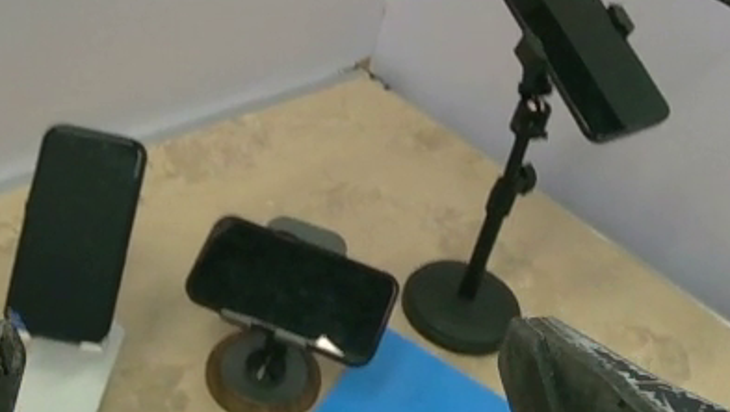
The spot at pixel (123, 54) lies at roughly 78.9 cm from the camera.
The spot at pixel (439, 41) appears at a camera distance of 104.2 cm.
In this image, the depth of the spot at pixel (558, 45) is roughly 56.8 cm.
The range from the camera to the spot at pixel (528, 156) is 100.1 cm.
In camera coordinates, the spot at pixel (433, 91) has a depth of 107.7 cm.
